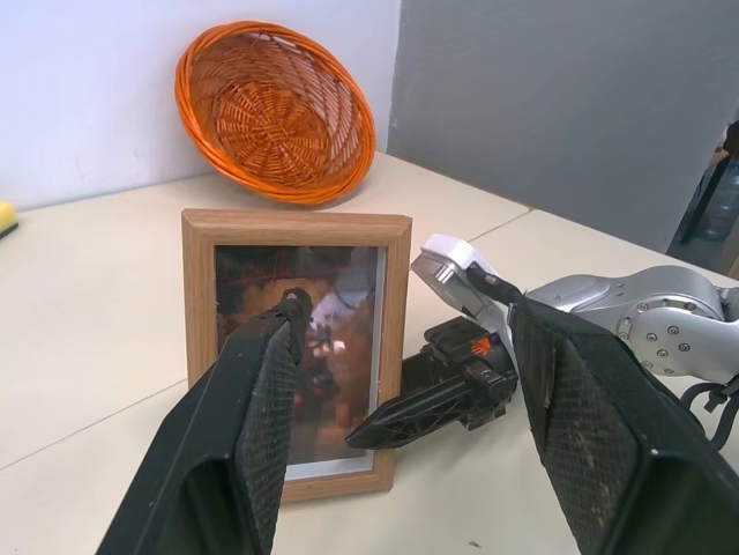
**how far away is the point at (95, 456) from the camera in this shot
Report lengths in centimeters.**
The estimated depth of the point at (95, 456) from the camera is 28.2 cm.

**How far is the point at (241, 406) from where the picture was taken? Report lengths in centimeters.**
The camera sees the point at (241, 406) at a depth of 6.5 cm.

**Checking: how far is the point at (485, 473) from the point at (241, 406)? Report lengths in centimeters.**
Measured in 3D, the distance from the point at (485, 473) to the point at (241, 406) is 27.1 cm.

